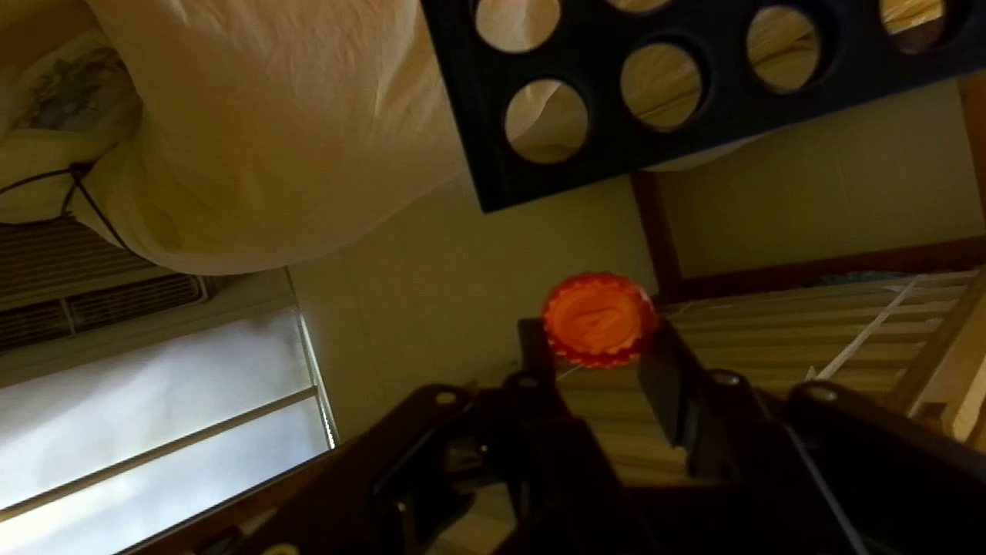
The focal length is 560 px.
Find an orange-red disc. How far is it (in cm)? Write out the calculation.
Position in the image: (601, 321)
Edges: (543, 320), (655, 320)
Span in pixels = 655 - 543 = 112 px
Actual span ≈ 3.1 cm
Depth = focal length × actual span / span in pixels = 560 × 3.1 / 112 = 15.5 cm
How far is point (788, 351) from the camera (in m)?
1.17
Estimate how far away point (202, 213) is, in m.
0.47
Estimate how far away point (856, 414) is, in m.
0.11
